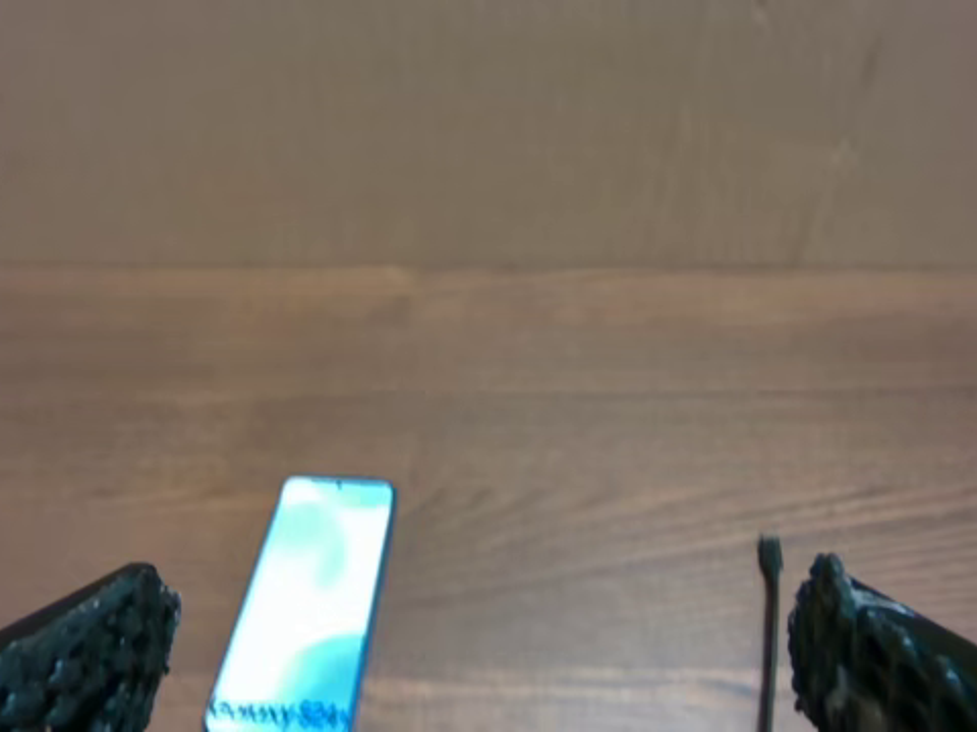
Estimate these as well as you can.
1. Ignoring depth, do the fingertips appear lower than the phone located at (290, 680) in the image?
no
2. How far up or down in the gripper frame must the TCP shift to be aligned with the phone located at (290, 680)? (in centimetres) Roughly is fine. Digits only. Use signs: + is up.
-23
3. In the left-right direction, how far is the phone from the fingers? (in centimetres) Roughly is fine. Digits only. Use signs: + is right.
-11
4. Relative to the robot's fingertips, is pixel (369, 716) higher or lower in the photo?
lower
